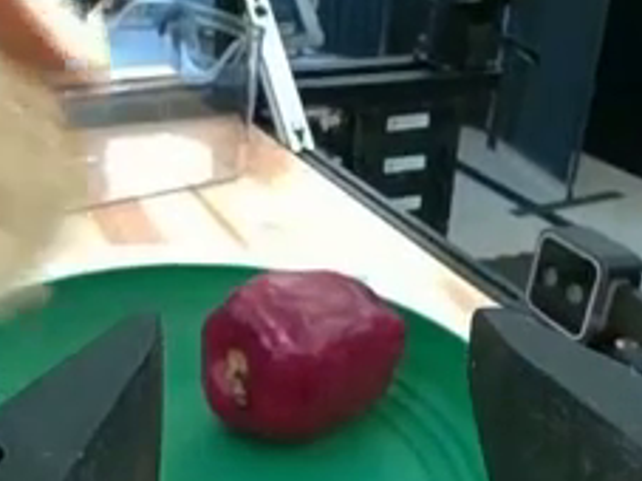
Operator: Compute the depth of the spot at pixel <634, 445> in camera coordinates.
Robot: Somewhere near 2.9 in.
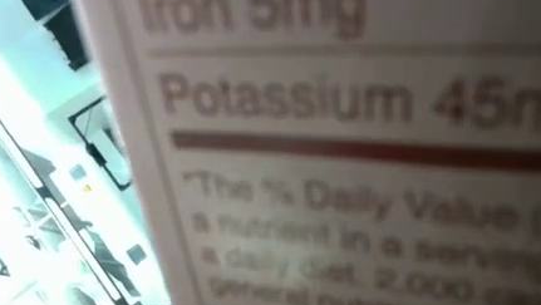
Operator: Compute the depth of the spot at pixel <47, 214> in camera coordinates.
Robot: Somewhere near 88.6 in.
